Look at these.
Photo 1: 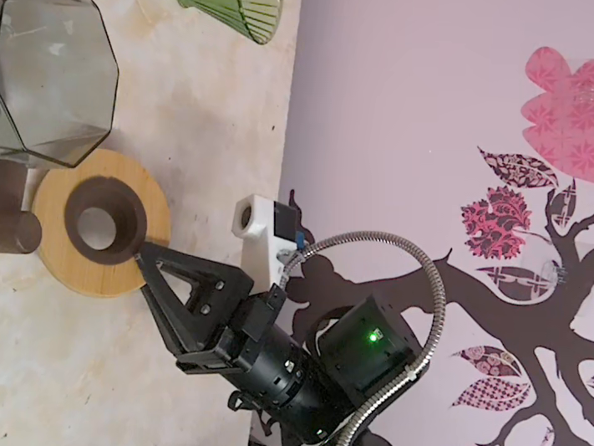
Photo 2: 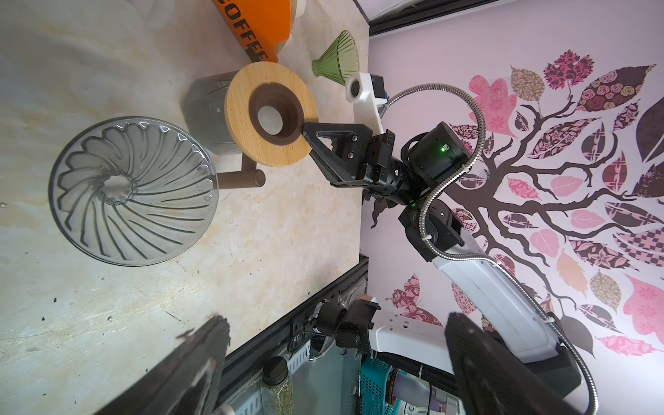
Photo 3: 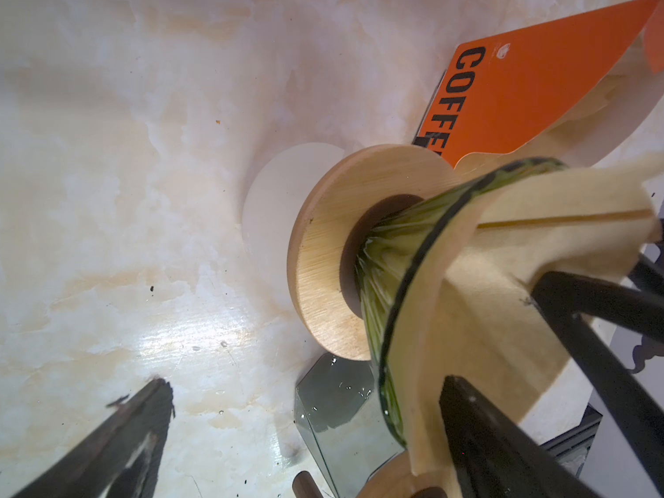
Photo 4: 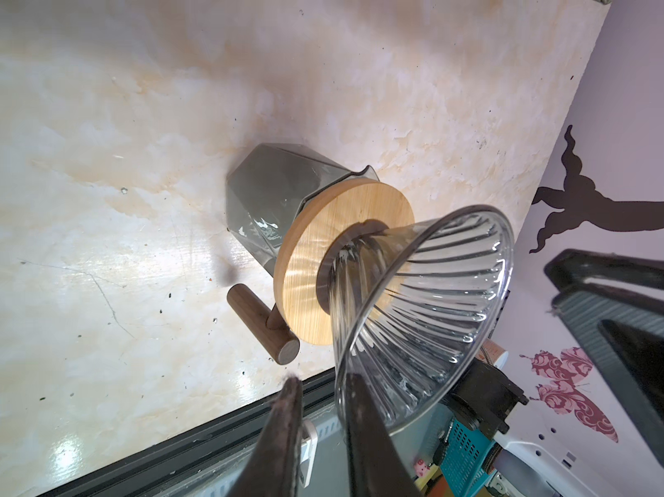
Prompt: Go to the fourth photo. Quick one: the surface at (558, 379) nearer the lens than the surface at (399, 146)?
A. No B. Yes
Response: A

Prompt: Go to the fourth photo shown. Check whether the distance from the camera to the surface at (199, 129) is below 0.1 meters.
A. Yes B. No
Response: B

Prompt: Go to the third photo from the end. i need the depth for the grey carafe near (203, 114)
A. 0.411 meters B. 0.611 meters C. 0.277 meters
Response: C

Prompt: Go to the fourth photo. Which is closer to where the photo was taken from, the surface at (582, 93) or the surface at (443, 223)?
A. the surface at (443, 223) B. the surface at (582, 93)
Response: A

